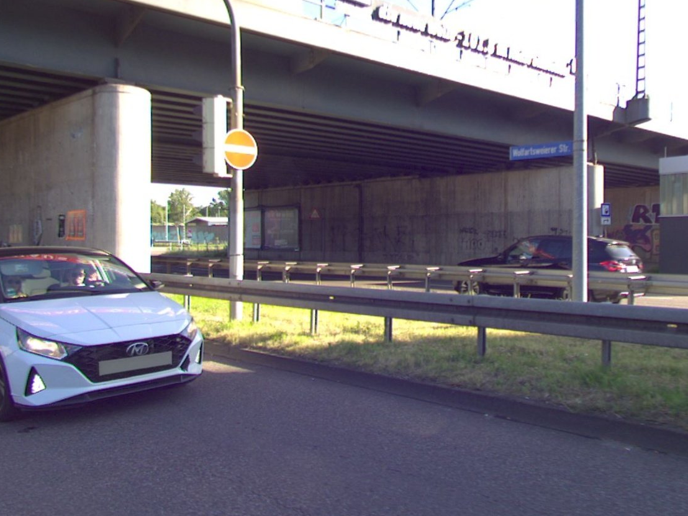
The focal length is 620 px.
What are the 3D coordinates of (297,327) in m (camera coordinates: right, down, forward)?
(-0.64, 0.94, 8.83)

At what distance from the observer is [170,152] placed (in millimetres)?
26673

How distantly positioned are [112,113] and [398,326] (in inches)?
370

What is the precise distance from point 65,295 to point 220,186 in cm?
3673

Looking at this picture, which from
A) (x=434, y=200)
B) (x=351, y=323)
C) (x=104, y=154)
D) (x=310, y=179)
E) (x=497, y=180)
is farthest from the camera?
(x=310, y=179)

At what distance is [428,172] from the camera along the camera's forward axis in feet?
112

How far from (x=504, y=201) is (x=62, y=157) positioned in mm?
19740

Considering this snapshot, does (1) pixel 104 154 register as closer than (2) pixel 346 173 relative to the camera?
Yes

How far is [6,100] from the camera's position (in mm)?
17371

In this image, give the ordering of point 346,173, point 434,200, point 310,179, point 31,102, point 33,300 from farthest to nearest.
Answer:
1. point 310,179
2. point 346,173
3. point 434,200
4. point 31,102
5. point 33,300

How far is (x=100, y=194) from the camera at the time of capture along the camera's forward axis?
47.5 feet

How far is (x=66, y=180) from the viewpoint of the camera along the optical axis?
15764 millimetres

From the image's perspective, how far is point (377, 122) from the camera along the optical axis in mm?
19730

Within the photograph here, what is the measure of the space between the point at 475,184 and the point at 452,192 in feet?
4.63

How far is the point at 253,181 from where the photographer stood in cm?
3829

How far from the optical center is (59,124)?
52.5 ft

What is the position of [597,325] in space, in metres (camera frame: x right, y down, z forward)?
(2.09, 0.54, 4.95)

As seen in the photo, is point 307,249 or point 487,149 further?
point 307,249

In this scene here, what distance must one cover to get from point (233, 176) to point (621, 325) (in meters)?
32.8

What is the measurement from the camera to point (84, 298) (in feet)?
21.5

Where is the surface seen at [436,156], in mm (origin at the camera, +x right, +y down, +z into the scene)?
(4157, -4389, 27166)

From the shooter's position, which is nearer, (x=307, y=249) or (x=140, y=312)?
(x=140, y=312)

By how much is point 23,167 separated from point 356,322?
13219 millimetres
